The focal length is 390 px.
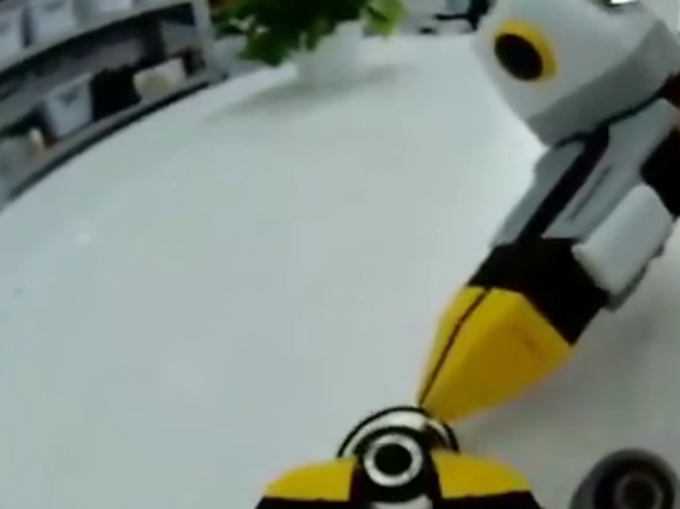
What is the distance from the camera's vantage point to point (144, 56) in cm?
208.9

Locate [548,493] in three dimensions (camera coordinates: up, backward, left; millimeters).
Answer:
(-88, -108, -74)

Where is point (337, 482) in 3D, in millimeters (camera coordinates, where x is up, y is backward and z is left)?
(-57, -87, 2)

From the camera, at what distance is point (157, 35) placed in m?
2.101

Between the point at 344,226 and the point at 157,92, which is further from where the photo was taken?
the point at 157,92

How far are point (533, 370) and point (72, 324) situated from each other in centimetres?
30.8

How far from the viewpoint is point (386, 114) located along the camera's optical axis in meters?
0.489

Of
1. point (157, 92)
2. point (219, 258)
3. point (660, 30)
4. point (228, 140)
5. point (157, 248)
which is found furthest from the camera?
point (157, 92)

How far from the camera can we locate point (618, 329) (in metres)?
0.158

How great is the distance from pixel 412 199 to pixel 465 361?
20.3 cm

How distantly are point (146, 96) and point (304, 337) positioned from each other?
2.306 metres

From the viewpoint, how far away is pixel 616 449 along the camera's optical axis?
0.112m

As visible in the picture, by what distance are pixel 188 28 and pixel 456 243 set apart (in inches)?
110.89

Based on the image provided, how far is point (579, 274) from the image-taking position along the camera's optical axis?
9.3cm

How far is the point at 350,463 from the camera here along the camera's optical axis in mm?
96

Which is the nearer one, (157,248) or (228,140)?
(157,248)

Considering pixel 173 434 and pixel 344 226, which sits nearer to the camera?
pixel 173 434

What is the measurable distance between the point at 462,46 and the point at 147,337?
1147mm

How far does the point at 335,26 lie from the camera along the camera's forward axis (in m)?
0.627

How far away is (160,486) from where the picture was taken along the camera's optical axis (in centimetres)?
14.0

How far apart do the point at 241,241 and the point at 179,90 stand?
226.3cm

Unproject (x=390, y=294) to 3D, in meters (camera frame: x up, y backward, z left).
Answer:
(-0.022, -0.213, -0.028)

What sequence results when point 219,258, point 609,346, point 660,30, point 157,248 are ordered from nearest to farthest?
point 660,30
point 609,346
point 219,258
point 157,248
